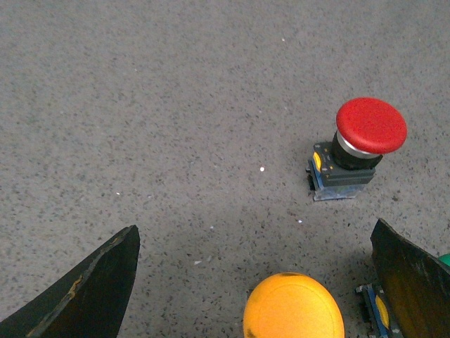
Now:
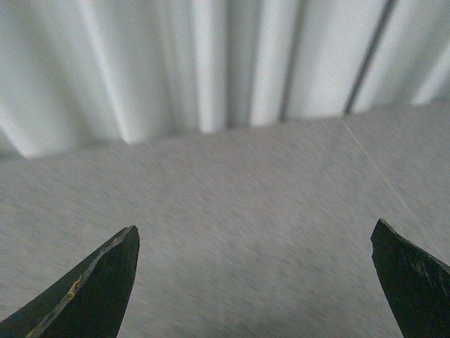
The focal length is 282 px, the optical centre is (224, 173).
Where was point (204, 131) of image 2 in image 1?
out of view
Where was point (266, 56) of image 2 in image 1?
out of view
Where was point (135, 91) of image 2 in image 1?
out of view
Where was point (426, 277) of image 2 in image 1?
on the gripper
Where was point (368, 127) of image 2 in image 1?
out of view
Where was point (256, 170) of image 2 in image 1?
out of view
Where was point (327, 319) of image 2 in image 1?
out of view
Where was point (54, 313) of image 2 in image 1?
on the gripper
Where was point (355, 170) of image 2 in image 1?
out of view
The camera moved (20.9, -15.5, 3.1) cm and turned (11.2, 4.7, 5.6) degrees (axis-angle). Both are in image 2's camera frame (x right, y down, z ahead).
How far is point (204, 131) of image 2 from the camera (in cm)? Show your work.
Same point in image 1: out of view, so can't triangulate
Estimated depth ≈ 43.3 cm
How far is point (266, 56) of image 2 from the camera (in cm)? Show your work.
Same point in image 1: out of view, so can't triangulate
Estimated depth ≈ 36.5 cm
